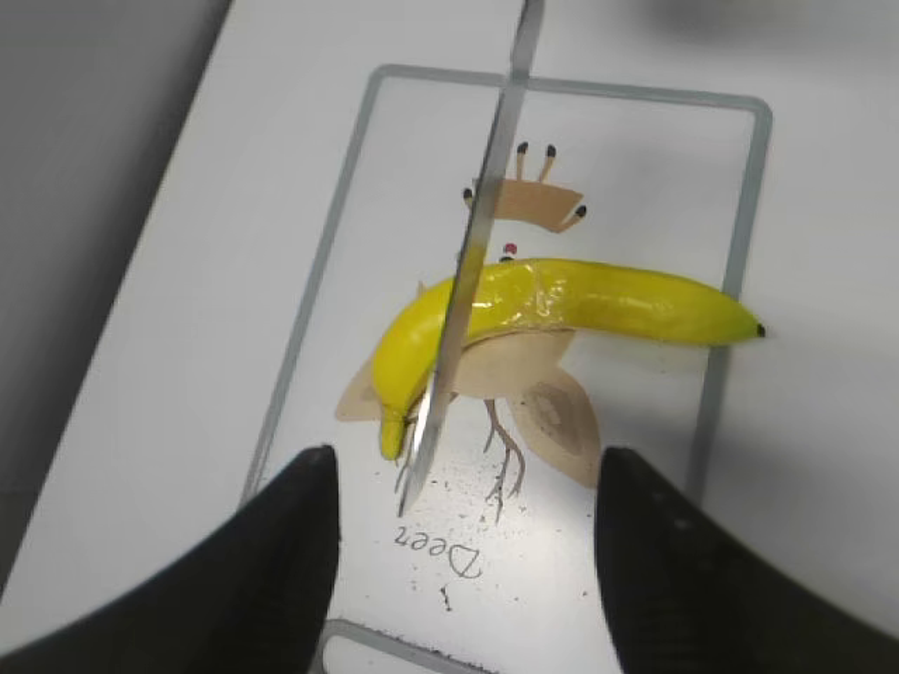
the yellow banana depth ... 317 mm
